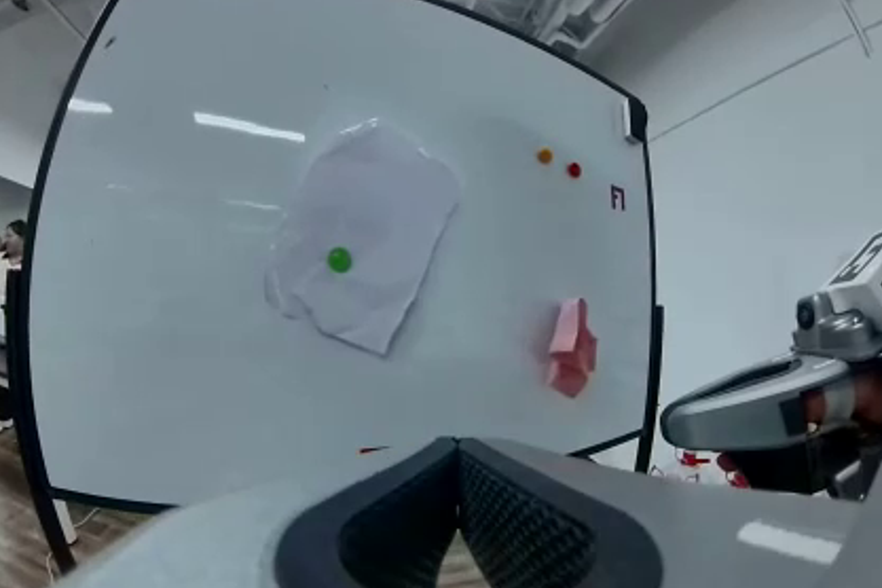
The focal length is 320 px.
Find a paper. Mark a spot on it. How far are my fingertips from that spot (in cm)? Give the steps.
Where the fingertips would meet: pixel (478, 432), depth ≈ 11.0 cm
Paper: pixel (366, 231), depth ≈ 43.8 cm
Forward = object depth - fingertip depth = 43.8 - 11.0 = 32.8 cm
Right of the fingertips ≈ -13.4 cm
Down from the fingertips ≈ -13.1 cm
Total distance = √(forward² + right² + down²) = √(32.8² + (-13.4)² + (-13.1)²) = 37.8 cm
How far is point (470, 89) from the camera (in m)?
0.528
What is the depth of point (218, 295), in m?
0.355
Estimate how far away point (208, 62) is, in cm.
34.1
